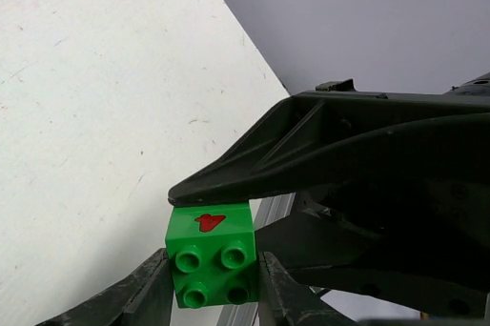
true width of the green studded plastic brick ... 3.1 centimetres
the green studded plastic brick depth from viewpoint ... 13.2 centimetres
